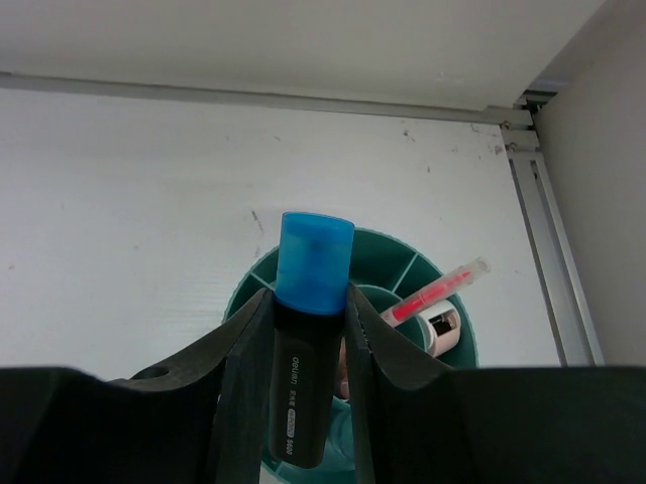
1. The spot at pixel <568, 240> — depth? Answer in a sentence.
Relative to the camera, the spot at pixel <568, 240> sits at a depth of 42.4 centimetres.
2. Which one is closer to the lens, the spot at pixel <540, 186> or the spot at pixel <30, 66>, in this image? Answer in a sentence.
The nearer to the camera, of the spot at pixel <540, 186> and the spot at pixel <30, 66>, is the spot at pixel <30, 66>.
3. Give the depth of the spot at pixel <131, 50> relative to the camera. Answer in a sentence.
From the lens, the spot at pixel <131, 50> is about 34.6 centimetres away.
